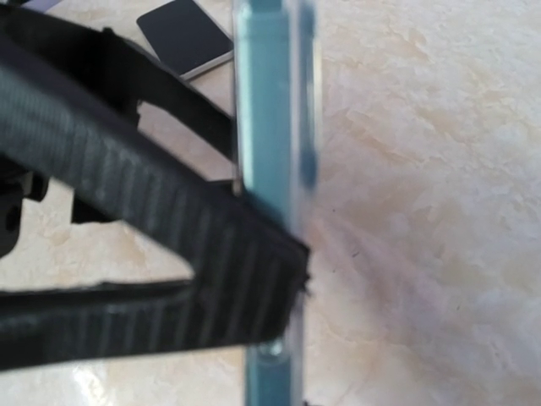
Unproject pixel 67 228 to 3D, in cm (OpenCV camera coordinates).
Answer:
(-16.3, 2.1, 33.4)

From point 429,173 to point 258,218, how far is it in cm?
26.9

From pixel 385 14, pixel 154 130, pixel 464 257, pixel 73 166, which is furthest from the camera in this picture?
pixel 385 14

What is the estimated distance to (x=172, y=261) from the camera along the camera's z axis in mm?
301

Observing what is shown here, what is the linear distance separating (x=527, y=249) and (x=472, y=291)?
5.0 cm

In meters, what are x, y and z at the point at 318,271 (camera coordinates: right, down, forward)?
(0.034, 0.044, 0.279)

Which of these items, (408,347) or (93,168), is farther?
(408,347)

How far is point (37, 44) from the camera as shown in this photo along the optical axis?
10.0 cm

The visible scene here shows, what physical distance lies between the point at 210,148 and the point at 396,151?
14.8 centimetres

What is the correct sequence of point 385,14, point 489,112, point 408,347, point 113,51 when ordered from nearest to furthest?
point 113,51
point 408,347
point 489,112
point 385,14

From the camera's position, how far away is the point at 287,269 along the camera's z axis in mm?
63

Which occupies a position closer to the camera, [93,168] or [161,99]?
[93,168]

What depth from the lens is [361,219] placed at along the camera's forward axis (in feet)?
0.959

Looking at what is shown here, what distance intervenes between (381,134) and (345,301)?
137mm

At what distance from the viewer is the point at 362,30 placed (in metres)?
0.397

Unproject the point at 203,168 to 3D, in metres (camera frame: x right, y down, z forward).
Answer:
(-0.050, -0.027, 0.340)

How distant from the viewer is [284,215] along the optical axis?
0.207 ft

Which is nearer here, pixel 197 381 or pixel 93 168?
pixel 93 168

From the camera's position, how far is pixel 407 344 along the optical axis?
0.799 feet

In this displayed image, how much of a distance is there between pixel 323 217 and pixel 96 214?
7.16 inches

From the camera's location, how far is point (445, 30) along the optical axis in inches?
14.98

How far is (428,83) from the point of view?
34.8 cm

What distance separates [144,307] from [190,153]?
0.980ft
